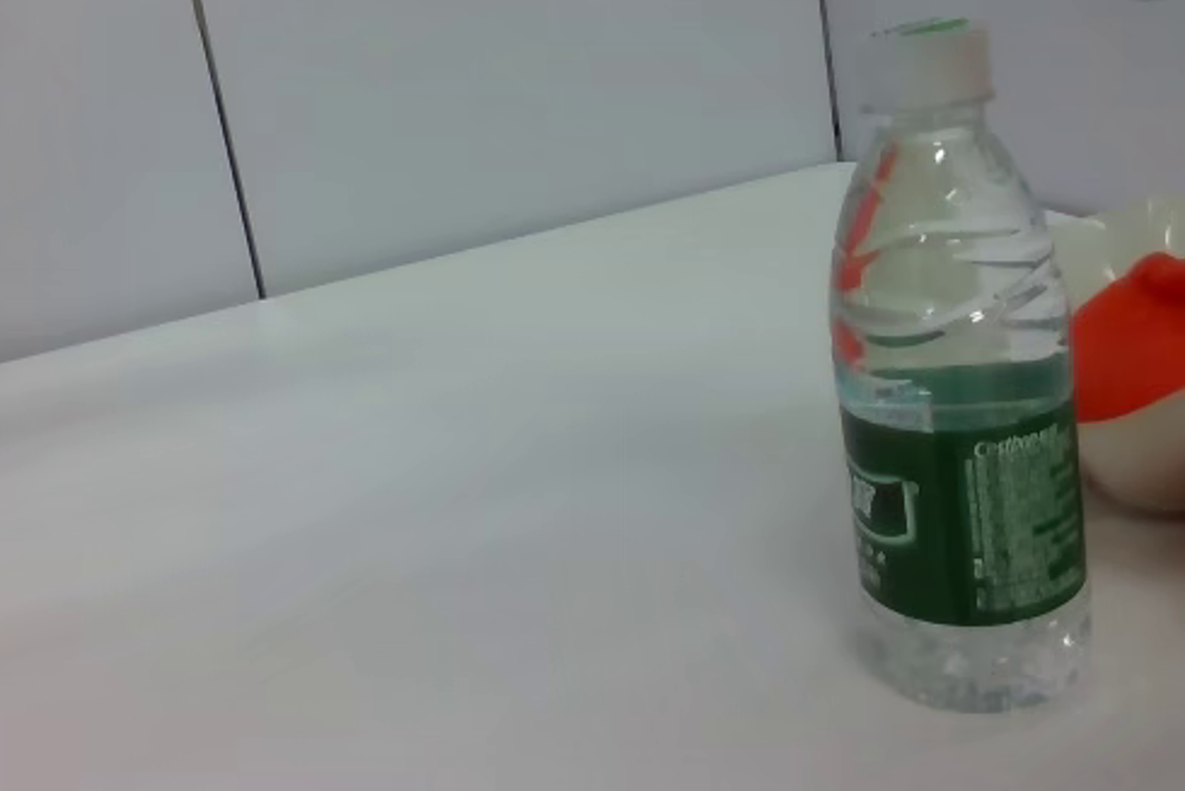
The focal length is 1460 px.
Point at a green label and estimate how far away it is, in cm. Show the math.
Pixel: (968, 530)
Opposite edges: (855, 520), (1082, 508)
Size in the image = sqrt((1082 - 855)**2 + (520 - 508)**2) = 227 px
Physical size ~ 5.8 cm
Depth = focal length * physical size / size in the image = 1460 * 5.8 / 227 = 37.3 cm
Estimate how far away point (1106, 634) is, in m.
0.418
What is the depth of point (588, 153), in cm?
95.6
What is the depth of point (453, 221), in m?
0.936
